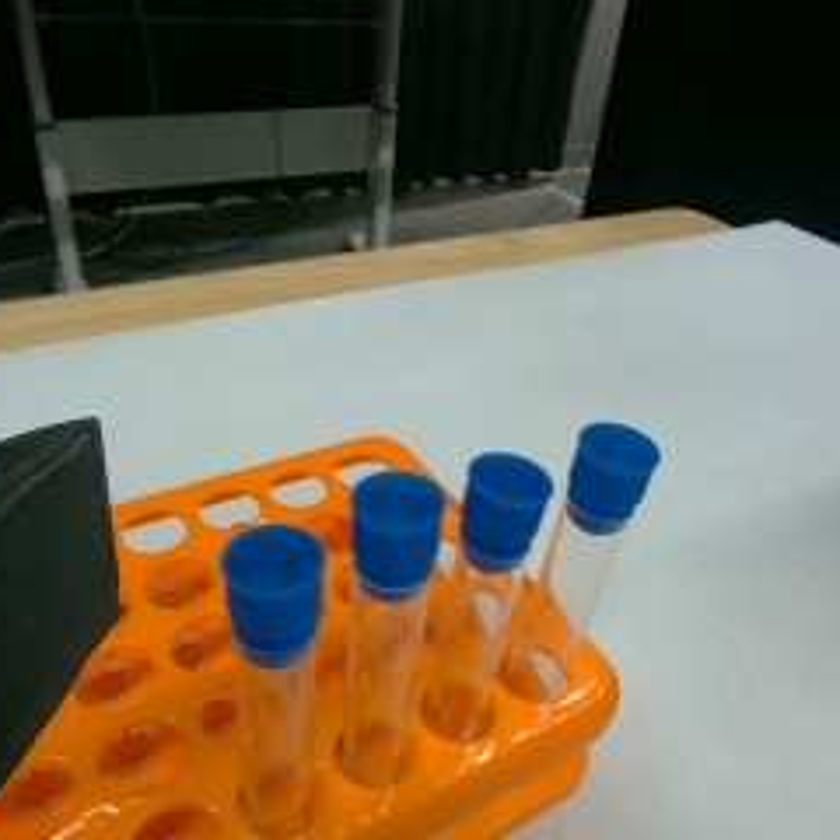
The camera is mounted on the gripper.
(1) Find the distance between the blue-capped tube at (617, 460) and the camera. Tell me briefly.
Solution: Looking through the camera, the blue-capped tube at (617, 460) is about 15.0 centimeters away.
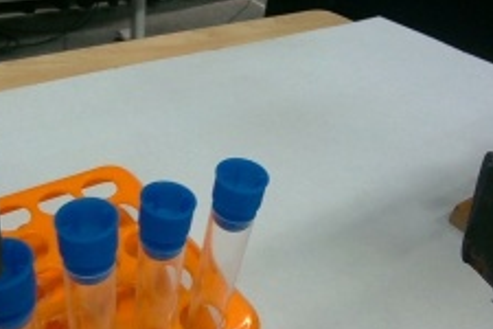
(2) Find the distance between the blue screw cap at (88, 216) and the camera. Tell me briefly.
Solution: Looking through the camera, the blue screw cap at (88, 216) is about 12.3 centimeters away.
